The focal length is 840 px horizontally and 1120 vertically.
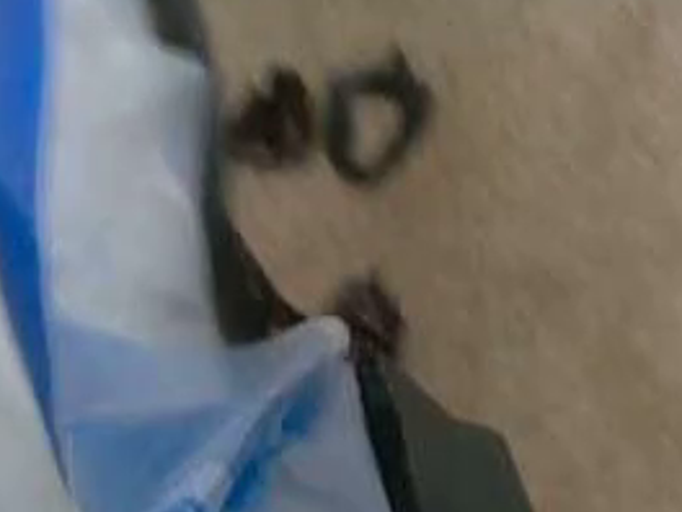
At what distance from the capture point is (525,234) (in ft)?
1.56

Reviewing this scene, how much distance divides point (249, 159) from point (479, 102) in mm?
143

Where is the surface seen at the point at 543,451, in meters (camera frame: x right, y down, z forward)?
(0.100, 0.074, 0.425)

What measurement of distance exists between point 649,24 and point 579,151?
0.07 meters

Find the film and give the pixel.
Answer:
(151, 477)

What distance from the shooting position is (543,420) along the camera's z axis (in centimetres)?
43.2

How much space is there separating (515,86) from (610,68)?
53 mm

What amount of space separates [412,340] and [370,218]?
6.6cm

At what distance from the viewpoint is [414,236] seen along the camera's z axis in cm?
49.2

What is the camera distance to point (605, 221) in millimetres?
470

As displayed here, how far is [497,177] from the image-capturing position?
495 millimetres

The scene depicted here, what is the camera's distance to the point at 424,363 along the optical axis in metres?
0.46

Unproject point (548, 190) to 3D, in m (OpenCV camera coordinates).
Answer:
(0.113, -0.026, 0.485)

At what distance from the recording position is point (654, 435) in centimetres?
41.6

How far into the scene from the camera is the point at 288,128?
540 mm
